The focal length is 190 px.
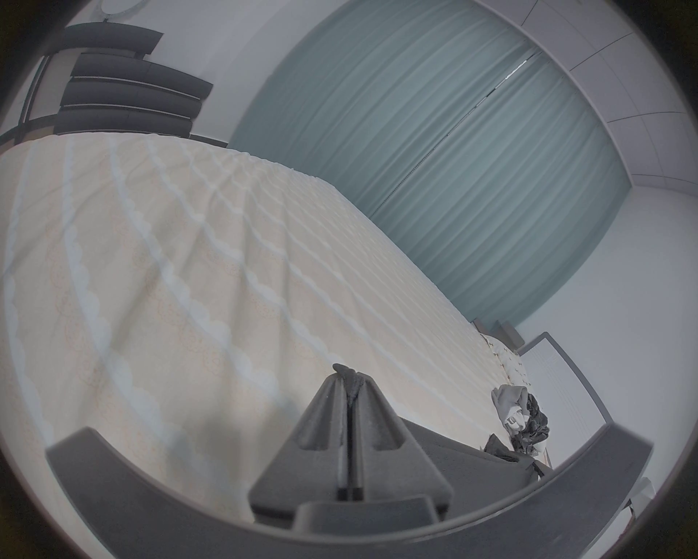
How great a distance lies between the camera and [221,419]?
94 millimetres

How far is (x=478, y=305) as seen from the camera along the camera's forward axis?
1513mm

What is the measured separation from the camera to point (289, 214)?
15.58 inches

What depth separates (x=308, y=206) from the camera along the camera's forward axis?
0.524 metres

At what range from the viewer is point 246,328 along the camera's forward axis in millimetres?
157

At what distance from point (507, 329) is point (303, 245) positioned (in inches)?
79.42

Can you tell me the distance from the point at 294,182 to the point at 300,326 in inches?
23.27

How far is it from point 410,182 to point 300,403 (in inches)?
60.55

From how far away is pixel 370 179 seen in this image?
1.384 meters

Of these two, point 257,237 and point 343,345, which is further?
point 257,237

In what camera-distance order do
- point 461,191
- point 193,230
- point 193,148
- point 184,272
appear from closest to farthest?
point 184,272 < point 193,230 < point 193,148 < point 461,191

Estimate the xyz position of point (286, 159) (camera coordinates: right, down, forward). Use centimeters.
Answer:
(-56.7, -110.1, 152.2)

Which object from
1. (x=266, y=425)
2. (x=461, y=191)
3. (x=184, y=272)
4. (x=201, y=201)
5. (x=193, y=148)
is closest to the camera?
(x=266, y=425)

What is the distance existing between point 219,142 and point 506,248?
10.104 feet

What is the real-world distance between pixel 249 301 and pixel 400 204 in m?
1.448

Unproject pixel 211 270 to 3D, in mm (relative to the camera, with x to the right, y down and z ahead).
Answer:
(-139, -9, 167)

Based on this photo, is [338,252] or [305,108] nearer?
[338,252]

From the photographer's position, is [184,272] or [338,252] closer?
[184,272]

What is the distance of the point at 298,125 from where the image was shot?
135.8cm

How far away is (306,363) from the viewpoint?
17.7cm

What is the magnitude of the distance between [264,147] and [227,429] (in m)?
2.156

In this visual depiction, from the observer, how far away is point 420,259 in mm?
1498

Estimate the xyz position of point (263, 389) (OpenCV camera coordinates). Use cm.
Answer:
(-6.7, 8.7, 13.0)
